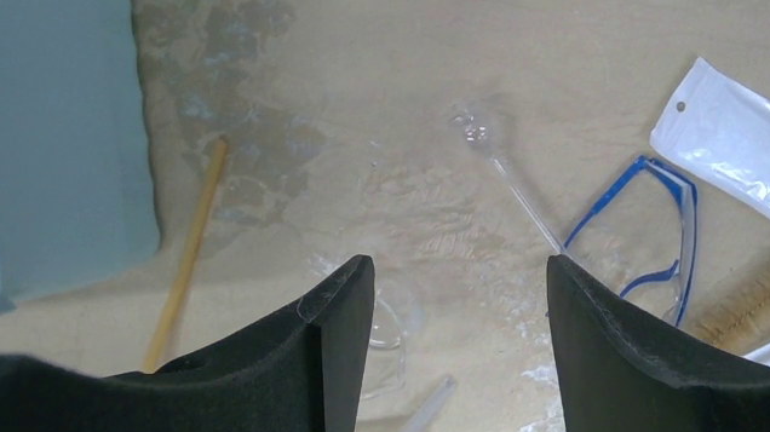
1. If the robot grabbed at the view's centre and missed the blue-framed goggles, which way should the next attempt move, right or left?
right
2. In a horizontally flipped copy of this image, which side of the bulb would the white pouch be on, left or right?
left
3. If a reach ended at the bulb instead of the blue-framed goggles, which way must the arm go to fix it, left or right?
right
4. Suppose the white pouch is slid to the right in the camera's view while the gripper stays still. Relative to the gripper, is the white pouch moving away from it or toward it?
away from it
